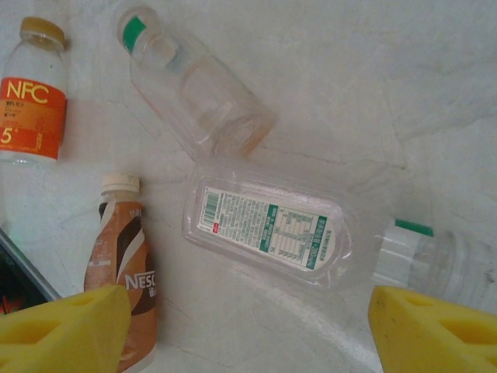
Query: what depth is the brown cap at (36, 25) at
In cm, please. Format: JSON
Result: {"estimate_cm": 32.1}
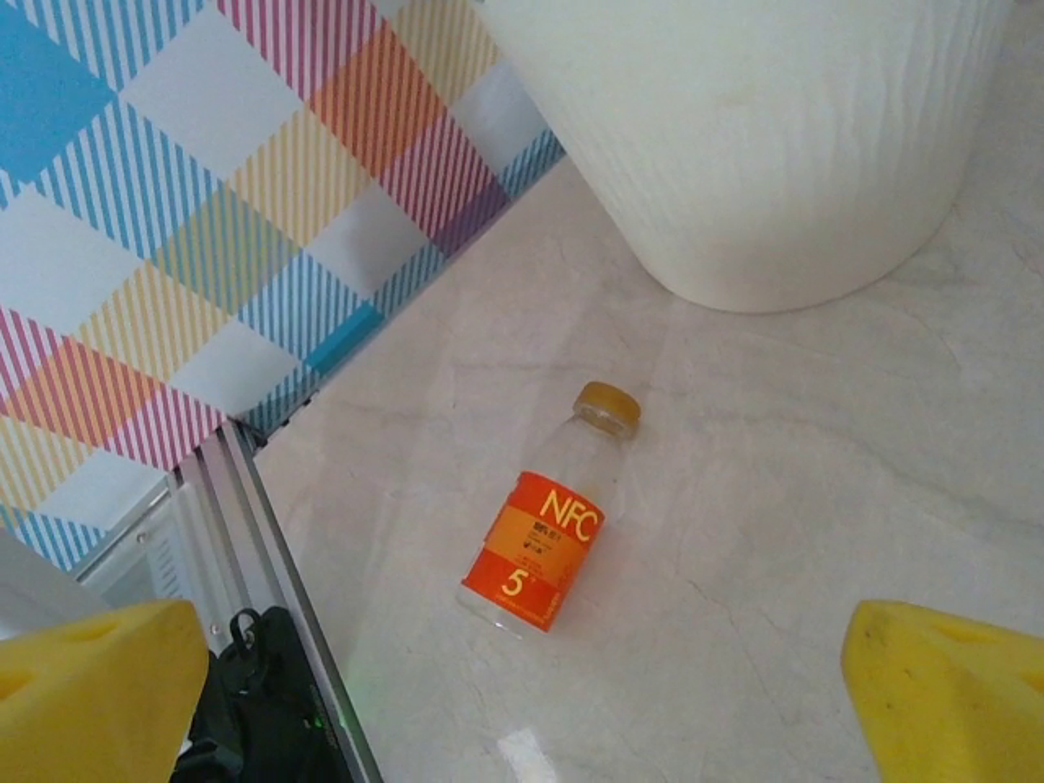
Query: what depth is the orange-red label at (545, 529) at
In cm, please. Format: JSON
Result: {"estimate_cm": 35.8}
